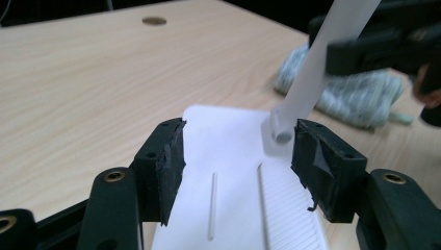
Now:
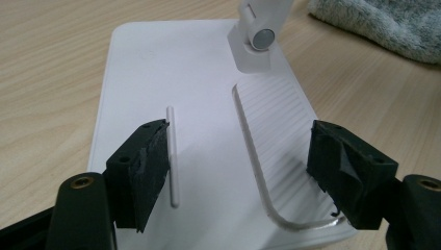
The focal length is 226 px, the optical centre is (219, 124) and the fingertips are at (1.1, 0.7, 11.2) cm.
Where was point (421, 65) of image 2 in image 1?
[353, 128]
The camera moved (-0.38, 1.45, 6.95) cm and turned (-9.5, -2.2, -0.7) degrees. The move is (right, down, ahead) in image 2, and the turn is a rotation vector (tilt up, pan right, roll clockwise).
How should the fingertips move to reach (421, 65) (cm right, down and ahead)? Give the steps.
Same point in image 1: (353, 128)
Lens distortion: small
Corrected for the turn = (353, 128) rotated by (9.5, 2.2, 0.7) degrees = (367, 92)
Parallax in x = 367 - 421 = -54 px
Pixels from centre = 367 - 219 = 148 px
Depth = (focal length * move right - pixels from centre * move ahead) / parallax = (226 * (-0.38) - 148 * 6.95) / (-54) = (-85.88 - 1028.6) / (-54) = -1114.48 / (-54) = 20.6 cm
Right of the camera ≈ 18.6 cm
Down from the camera ≈ -5.5 cm
From the fingertips = (right, down, depth) - fingertips = (18.6, -5.5, 20.6) - (1.1, 0.7, 11.2) = (17.5, -6.2, 9.4) cm
Between the fingers? no
